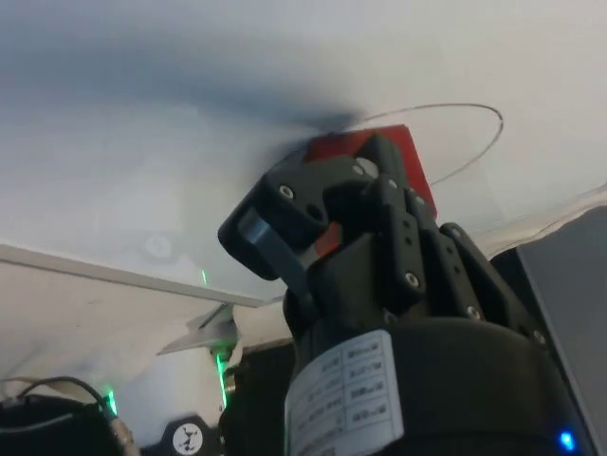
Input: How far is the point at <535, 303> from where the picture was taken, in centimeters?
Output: 152
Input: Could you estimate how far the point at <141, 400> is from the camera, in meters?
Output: 0.73
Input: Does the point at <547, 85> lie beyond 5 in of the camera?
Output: yes
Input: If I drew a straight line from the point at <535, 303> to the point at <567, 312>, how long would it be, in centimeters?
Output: 10
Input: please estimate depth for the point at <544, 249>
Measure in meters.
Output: 1.47
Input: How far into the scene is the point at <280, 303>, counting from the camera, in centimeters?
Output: 67
